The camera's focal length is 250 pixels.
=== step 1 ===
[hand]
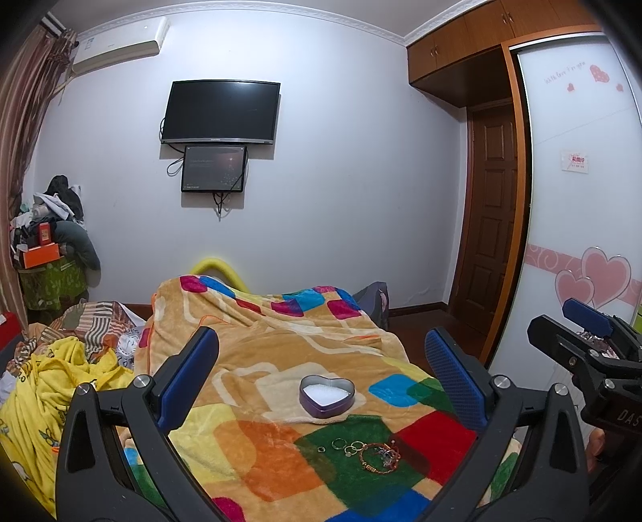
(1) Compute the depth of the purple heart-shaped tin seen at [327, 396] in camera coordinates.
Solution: 15.8 inches.
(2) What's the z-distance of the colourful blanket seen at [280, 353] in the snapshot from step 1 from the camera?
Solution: 20.2 inches.
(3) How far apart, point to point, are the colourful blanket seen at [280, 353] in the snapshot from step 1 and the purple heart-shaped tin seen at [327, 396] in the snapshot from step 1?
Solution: 6.2 inches.
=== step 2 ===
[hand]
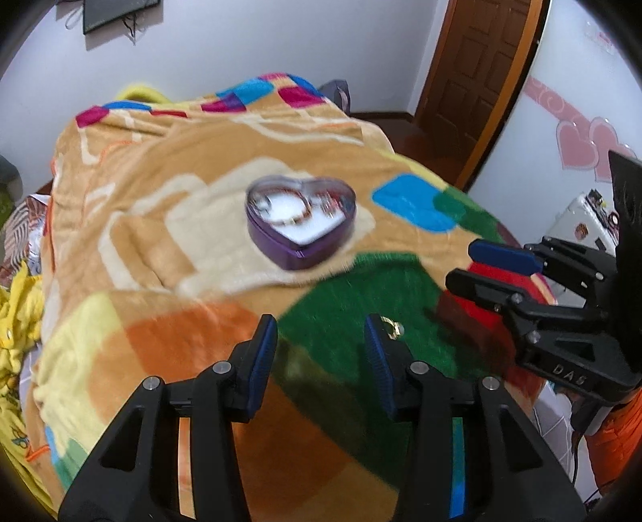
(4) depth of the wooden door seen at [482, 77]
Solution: 42.9 inches.
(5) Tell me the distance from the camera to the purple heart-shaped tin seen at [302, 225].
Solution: 8.3 inches.
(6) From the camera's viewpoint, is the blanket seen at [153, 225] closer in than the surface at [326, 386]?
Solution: No.
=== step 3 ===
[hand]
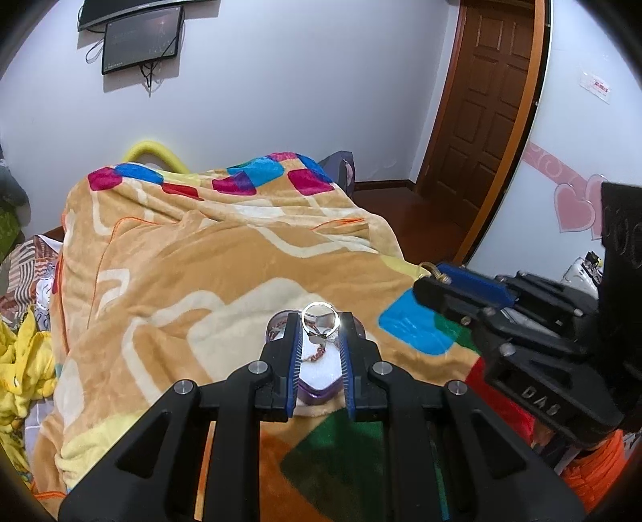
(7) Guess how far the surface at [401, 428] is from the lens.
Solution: 2.0 inches.
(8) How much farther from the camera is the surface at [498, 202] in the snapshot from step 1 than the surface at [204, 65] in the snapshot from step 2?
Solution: 28.9 inches.
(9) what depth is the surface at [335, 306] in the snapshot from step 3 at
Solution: 12.0 inches.
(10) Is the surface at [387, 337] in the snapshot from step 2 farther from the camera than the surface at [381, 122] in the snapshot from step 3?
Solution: No.
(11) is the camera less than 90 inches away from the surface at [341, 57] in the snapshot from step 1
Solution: Yes.
